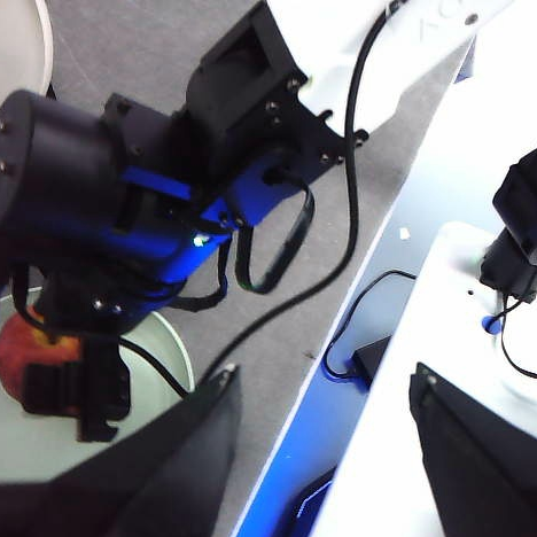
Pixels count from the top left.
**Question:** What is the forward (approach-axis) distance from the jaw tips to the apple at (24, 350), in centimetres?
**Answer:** 18.2 cm.

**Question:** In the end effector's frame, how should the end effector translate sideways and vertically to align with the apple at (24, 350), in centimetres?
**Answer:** 18.8 cm to the left / 8.5 cm down.

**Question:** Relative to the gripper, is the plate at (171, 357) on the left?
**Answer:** Yes.

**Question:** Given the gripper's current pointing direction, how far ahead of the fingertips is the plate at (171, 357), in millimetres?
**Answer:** 278 mm.

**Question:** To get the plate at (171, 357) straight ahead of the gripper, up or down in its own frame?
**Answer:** Down.

